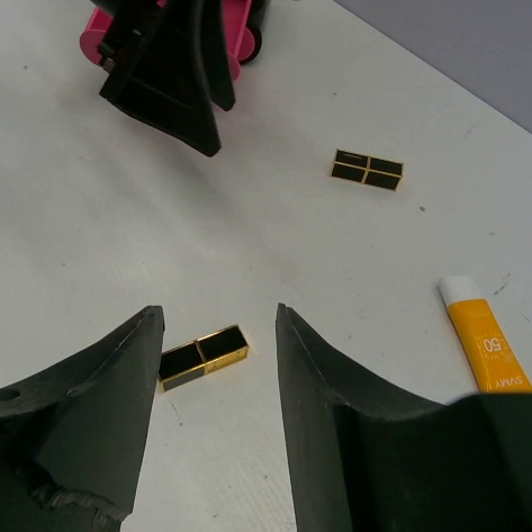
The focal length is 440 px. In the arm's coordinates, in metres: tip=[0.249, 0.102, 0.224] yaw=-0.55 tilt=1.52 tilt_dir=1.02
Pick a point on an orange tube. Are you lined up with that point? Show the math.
Orange tube: pixel (488, 348)
Going straight down, the gripper lands at: (208, 462)
Gap right in the image: about 0.225 m
Gap up in the image: about 0.088 m
Image right, in the arm's axes = (cos(yaw), sin(yaw)) = (cos(-0.55), sin(-0.55)) = (0.853, -0.523)
Image up, in the arm's axes = (-sin(yaw), cos(yaw)) = (0.523, 0.853)
Move = gap right * image right + gap up * image up = 0.225 * (0.853, -0.523) + 0.088 * (0.523, 0.853) = (0.238, -0.043) m
New position = tip + move = (0.249, 0.102) + (0.238, -0.043) = (0.487, 0.059) m
Length of the move = sqrt(0.238^2 + (-0.043)^2) = 0.242 m
Lined up (within 0.02 m)? 0.242 >= 0.02, so no
